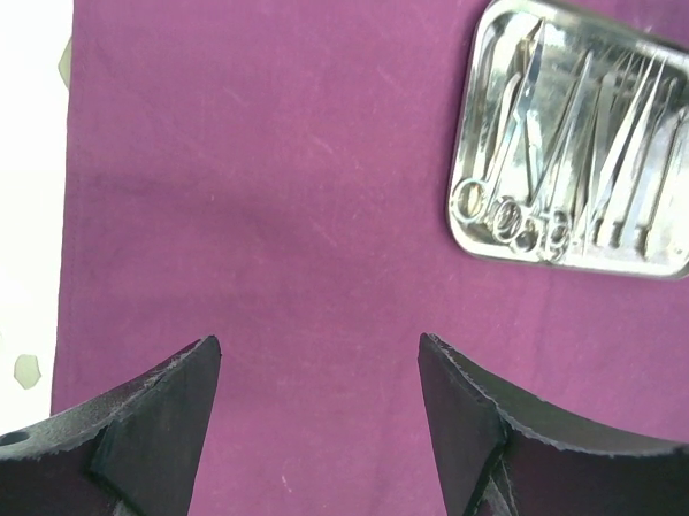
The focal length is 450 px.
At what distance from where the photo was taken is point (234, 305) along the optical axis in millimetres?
253

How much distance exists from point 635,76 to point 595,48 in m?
0.042

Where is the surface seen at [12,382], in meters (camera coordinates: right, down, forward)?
(-0.168, 0.063, 0.223)

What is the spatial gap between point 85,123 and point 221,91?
0.067m

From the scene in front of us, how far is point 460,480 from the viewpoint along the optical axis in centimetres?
10.0

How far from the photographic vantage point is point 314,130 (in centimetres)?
25.0

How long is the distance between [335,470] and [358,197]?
0.179 m

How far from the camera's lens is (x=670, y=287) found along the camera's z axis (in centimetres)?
36.6

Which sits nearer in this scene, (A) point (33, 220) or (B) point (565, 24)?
(A) point (33, 220)

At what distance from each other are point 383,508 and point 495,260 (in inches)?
7.48

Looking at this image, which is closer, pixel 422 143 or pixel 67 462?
pixel 67 462

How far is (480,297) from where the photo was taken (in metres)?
0.307

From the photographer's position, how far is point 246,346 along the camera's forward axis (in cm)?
25.9

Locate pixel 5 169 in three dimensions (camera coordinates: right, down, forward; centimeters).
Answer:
(-15.8, -4.1, 20.7)

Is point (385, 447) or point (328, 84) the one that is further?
point (385, 447)

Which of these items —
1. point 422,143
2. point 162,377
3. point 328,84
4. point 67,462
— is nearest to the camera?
point 67,462

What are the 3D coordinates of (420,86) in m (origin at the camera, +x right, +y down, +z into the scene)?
(0.045, -0.101, 0.266)

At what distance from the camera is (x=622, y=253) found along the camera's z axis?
13.37 inches

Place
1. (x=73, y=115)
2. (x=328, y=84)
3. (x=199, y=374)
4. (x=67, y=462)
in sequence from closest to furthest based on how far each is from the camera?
(x=67, y=462), (x=199, y=374), (x=73, y=115), (x=328, y=84)

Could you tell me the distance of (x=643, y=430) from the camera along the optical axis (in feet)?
1.266

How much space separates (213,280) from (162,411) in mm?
154

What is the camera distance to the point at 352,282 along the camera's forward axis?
0.898ft

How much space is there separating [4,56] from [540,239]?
12.49 inches
